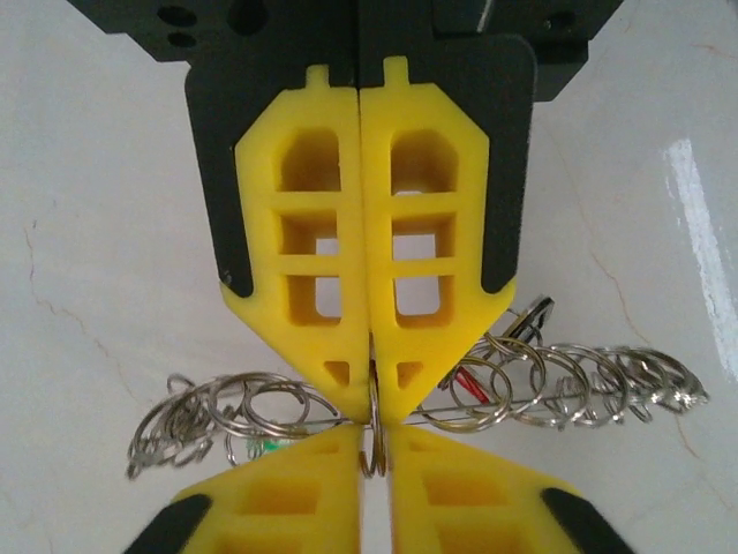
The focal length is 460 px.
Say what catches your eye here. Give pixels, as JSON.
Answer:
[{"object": "small split ring", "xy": [376, 458]}]

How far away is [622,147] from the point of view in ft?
0.737

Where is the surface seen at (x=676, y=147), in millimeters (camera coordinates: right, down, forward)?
(148, -62, 217)

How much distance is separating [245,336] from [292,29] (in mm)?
224

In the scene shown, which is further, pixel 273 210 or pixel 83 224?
pixel 83 224

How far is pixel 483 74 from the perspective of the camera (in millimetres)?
66

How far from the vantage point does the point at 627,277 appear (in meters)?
0.210

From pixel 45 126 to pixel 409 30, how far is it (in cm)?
43.5

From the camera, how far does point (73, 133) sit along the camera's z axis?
368 millimetres

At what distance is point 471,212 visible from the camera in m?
0.073

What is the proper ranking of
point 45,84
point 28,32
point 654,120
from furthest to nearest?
point 28,32
point 45,84
point 654,120

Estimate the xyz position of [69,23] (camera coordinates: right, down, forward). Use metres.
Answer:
(-0.272, -0.229, 0.408)

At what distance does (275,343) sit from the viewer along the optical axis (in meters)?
0.082

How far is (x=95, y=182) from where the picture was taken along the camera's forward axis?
1.132 ft

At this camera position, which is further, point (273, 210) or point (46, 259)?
point (46, 259)

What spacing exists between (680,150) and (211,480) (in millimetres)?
246

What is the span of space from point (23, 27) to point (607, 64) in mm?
512

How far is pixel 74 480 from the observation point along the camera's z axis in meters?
0.286
